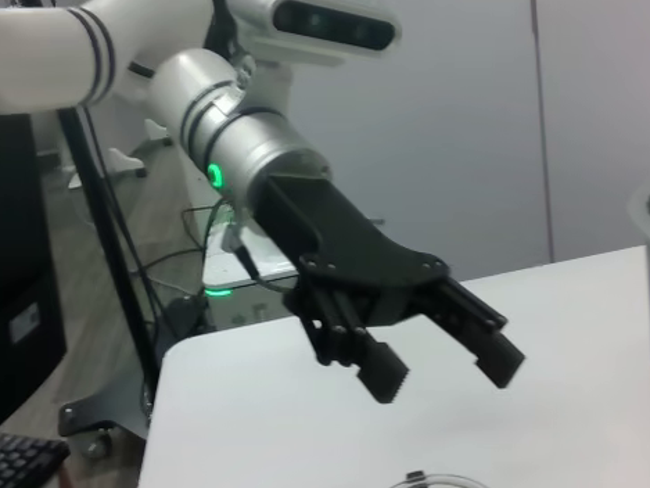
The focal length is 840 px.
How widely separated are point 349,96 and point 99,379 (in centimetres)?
161.8

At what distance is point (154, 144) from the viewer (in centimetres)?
371.3

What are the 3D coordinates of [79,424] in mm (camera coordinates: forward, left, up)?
(1825, 538, -398)

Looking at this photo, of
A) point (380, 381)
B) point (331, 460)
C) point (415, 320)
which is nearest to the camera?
point (380, 381)

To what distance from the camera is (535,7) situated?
0.700 metres

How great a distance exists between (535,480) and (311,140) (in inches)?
13.97

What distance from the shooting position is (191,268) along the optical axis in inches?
98.99

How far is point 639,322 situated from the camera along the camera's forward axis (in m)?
0.651

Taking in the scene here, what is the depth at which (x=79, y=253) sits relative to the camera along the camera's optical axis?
9.678ft

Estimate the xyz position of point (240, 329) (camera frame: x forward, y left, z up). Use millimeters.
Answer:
(759, 77, -78)

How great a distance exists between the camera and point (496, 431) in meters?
0.567

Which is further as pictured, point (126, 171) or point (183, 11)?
point (126, 171)

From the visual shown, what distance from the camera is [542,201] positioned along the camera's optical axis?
2.571 ft

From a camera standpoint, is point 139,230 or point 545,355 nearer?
point 545,355

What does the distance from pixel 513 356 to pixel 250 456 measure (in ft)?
0.704

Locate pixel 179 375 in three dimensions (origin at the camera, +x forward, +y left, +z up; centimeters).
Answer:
(71.2, 12.4, -11.2)

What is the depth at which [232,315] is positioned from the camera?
1.928 m

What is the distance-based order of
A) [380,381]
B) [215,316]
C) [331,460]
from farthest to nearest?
[215,316], [331,460], [380,381]

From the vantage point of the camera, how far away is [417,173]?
2.507 feet

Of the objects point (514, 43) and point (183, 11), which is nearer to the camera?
point (183, 11)

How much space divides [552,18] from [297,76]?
0.702ft

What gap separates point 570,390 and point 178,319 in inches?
59.49

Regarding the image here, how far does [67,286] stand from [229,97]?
230.2cm
